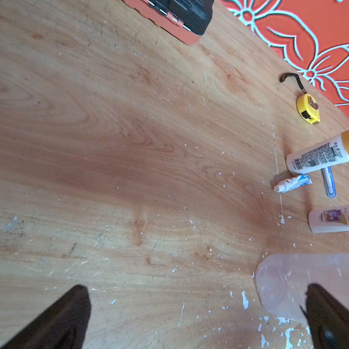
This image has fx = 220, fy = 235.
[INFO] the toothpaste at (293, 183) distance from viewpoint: 14.8 in.
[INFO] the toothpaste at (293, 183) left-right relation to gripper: Right.
